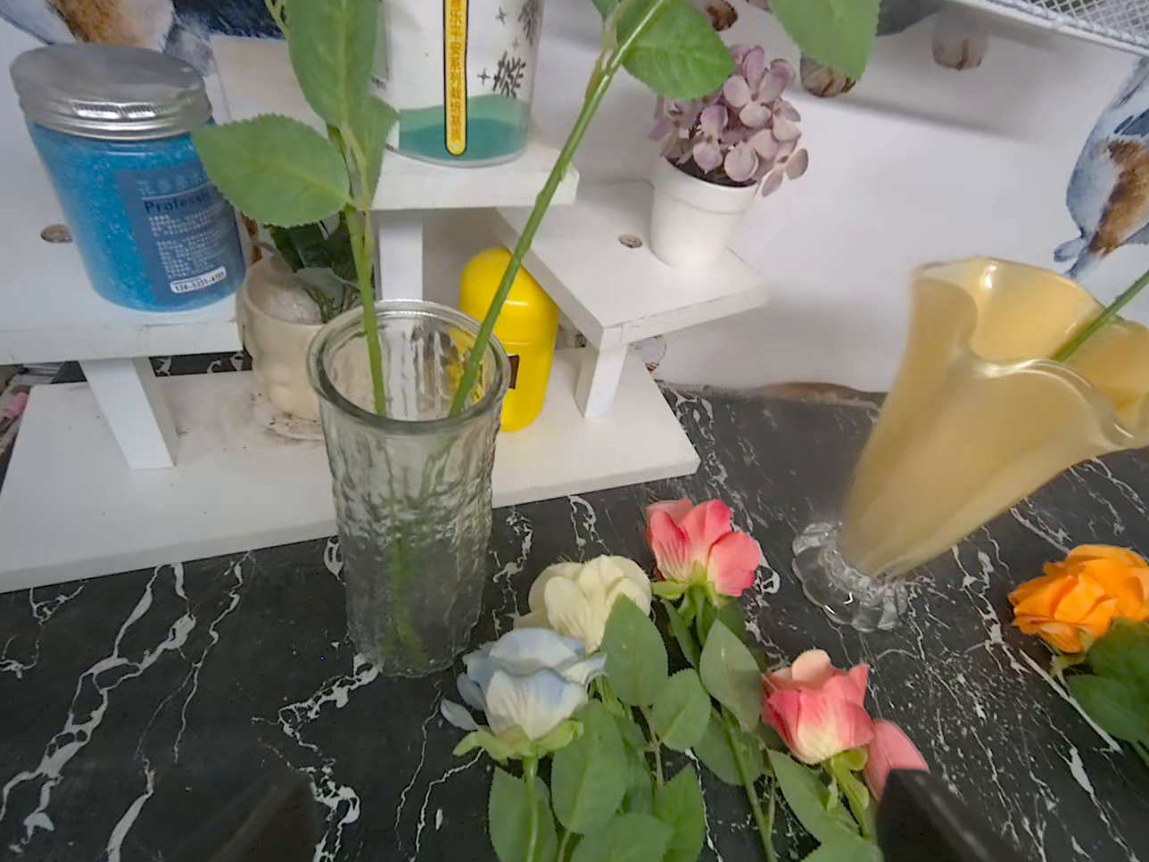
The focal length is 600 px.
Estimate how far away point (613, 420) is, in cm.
51.4
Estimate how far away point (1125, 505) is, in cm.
61.4
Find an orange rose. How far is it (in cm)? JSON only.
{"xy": [1099, 589], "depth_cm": 45.5}
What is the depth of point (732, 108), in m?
0.33
